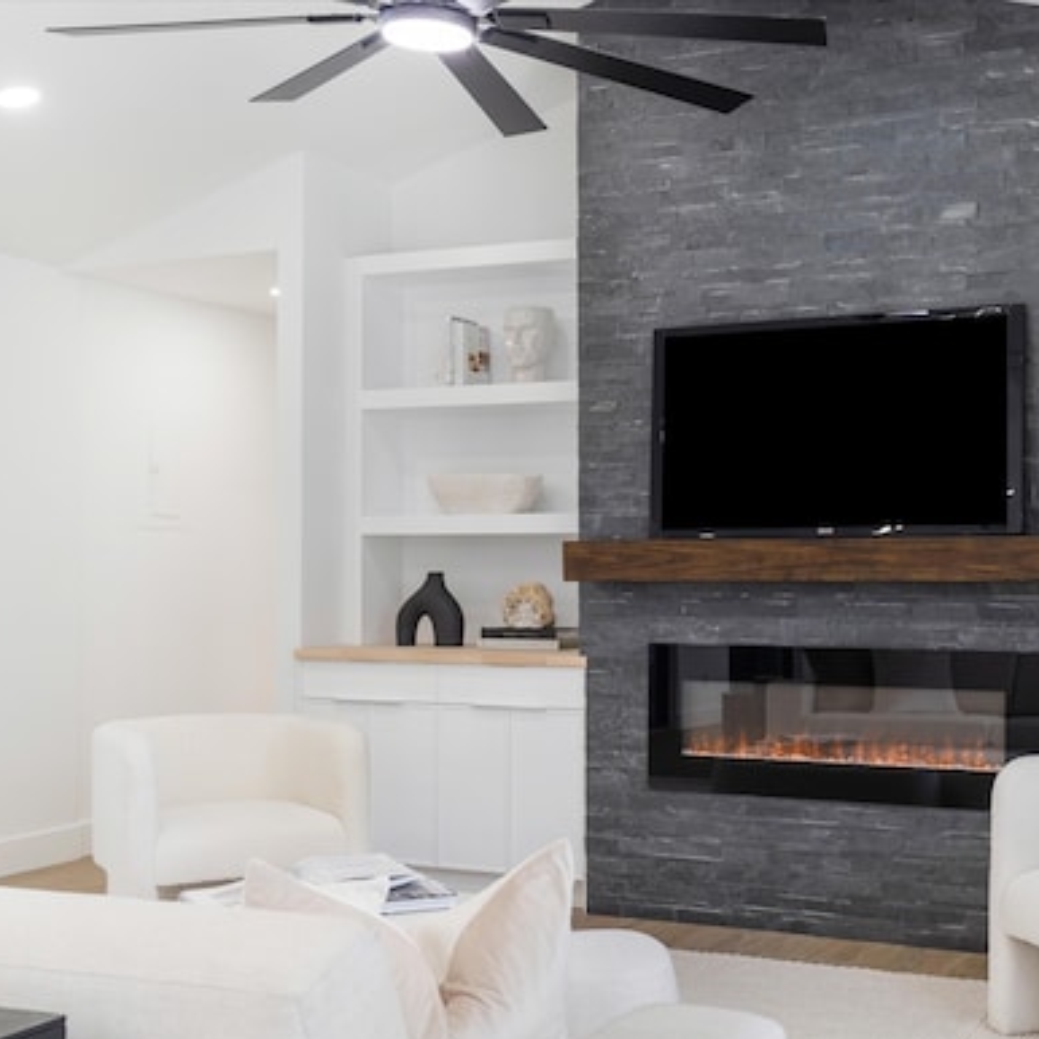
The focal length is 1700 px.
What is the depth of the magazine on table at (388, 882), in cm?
374.4
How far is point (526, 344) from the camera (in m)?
6.145
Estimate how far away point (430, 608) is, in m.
6.207
